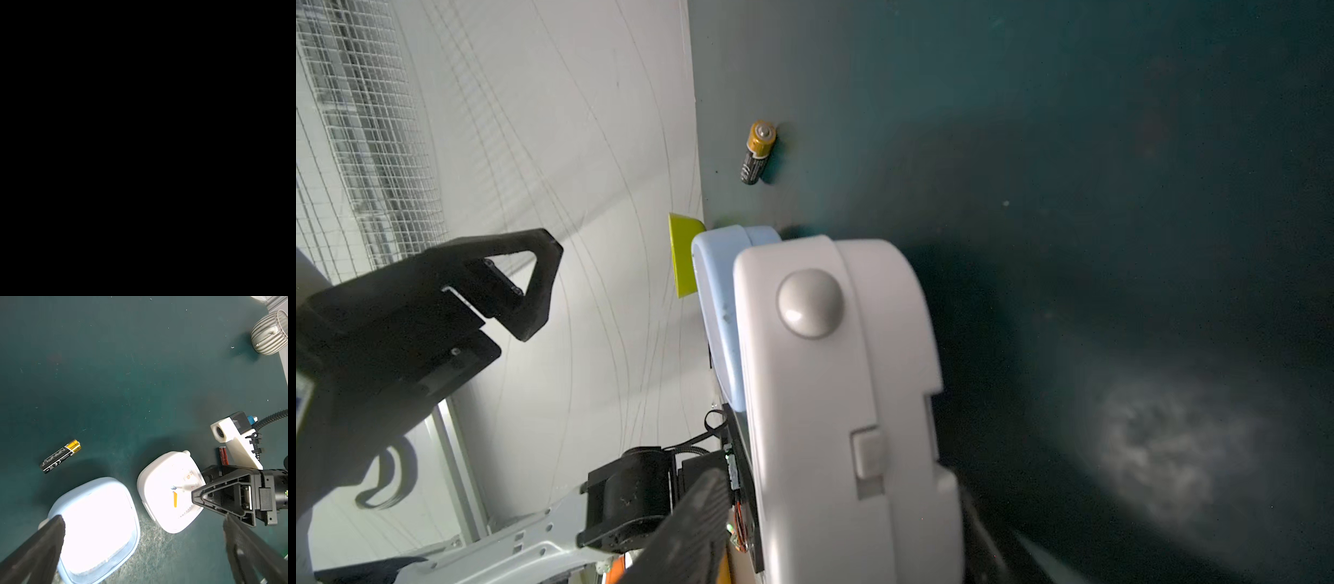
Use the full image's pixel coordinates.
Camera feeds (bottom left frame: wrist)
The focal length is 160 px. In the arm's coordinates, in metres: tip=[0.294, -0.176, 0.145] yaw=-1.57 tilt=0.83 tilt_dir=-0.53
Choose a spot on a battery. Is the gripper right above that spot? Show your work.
Battery: at (60, 457)
Spot straight below the gripper: (103, 503)
Error right in the image ~ -0.045 m
Error up in the image ~ 0.047 m
Image right, in the arm's axes = (cos(yaw), sin(yaw)) = (cos(-1.57), sin(-1.57)) = (0.001, -1.000)
Image up, in the arm's axes = (-sin(yaw), cos(yaw)) = (1.000, 0.001)
Move = error right * image right + error up * image up = -0.045 * (0.001, -1.000) + 0.047 * (1.000, 0.001) = (0.047, 0.045) m
Goal = tip + move = (0.294, -0.176) + (0.047, 0.045) = (0.341, -0.131) m
Distance to move = sqrt(0.047**2 + 0.045**2) = 0.065 m
Lined up (within 0.02 m)? 0.065 >= 0.02, so no
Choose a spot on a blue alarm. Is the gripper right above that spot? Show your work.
Blue alarm: at (95, 528)
Spot straight below the gripper: (103, 503)
Error right in the image ~ -0.007 m
Error up in the image ~ -0.023 m
Image right, in the arm's axes = (cos(yaw), sin(yaw)) = (cos(-1.57), sin(-1.57)) = (0.001, -1.000)
Image up, in the arm's axes = (-sin(yaw), cos(yaw)) = (1.000, 0.001)
Move = error right * image right + error up * image up = -0.007 * (0.001, -1.000) + (-0.023) * (1.000, 0.001) = (-0.023, 0.007) m
Goal = tip + move = (0.294, -0.176) + (-0.023, 0.007) = (0.271, -0.169) m
Distance to move = sqrt((-0.023)**2 + 0.007**2) = 0.024 m
Lined up (within 0.02 m)? 0.024 >= 0.02, so no
